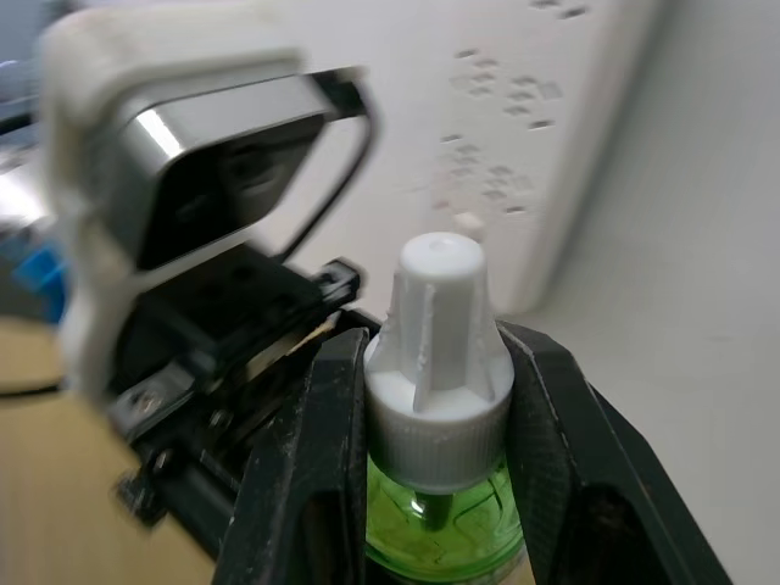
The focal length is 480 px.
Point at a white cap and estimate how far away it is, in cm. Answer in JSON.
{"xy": [440, 372], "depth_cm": 7.3}
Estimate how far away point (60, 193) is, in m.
0.092
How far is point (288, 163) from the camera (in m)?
0.103
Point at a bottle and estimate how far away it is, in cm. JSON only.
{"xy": [443, 524], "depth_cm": 9.3}
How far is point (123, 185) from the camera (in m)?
0.081
